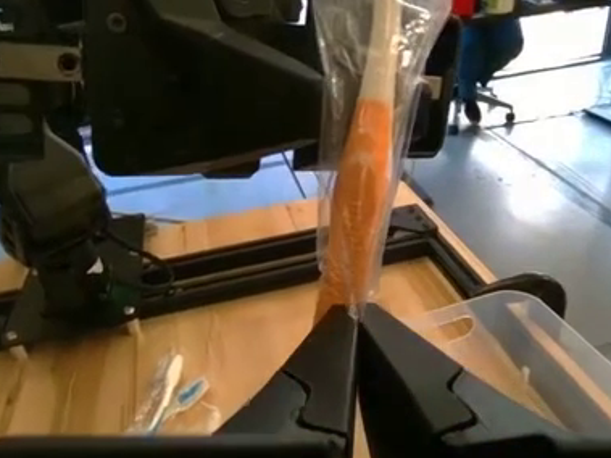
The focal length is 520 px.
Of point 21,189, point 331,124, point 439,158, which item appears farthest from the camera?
point 439,158

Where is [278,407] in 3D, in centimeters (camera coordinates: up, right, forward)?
(-2.2, -0.3, 6.3)

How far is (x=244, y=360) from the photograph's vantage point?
0.458 m

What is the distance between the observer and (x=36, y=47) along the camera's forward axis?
14.6cm

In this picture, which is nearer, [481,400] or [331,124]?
[481,400]

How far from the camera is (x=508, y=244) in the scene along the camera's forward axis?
6.935 feet

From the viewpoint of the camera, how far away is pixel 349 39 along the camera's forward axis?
0.108 meters

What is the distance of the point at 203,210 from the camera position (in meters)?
2.598

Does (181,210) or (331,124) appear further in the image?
(181,210)

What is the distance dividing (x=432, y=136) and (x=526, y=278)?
28.8 cm

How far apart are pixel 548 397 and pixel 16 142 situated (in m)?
0.380

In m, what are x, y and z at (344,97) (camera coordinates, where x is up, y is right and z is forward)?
(0.027, 0.008, 0.108)

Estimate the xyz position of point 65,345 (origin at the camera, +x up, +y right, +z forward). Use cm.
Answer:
(-11.2, -22.9, 49.8)

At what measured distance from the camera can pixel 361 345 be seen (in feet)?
0.284

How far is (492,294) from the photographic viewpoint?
42.8cm

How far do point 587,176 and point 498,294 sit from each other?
2.454 meters

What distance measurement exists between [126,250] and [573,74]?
4.069m

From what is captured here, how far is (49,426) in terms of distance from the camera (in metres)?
0.415

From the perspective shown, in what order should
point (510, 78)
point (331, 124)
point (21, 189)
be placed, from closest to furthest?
1. point (331, 124)
2. point (21, 189)
3. point (510, 78)

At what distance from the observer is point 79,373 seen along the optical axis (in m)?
0.464

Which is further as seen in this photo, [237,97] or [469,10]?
[469,10]

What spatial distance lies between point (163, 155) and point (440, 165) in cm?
278.5

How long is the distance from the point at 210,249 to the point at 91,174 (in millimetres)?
163
